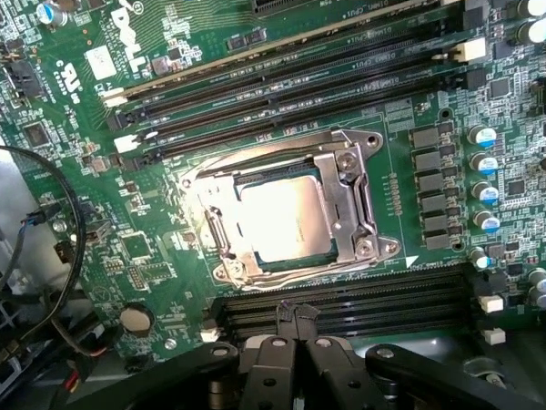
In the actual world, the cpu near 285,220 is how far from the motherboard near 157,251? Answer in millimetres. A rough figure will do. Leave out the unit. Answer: 81
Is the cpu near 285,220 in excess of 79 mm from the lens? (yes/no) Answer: yes
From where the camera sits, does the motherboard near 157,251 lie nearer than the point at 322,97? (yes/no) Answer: no
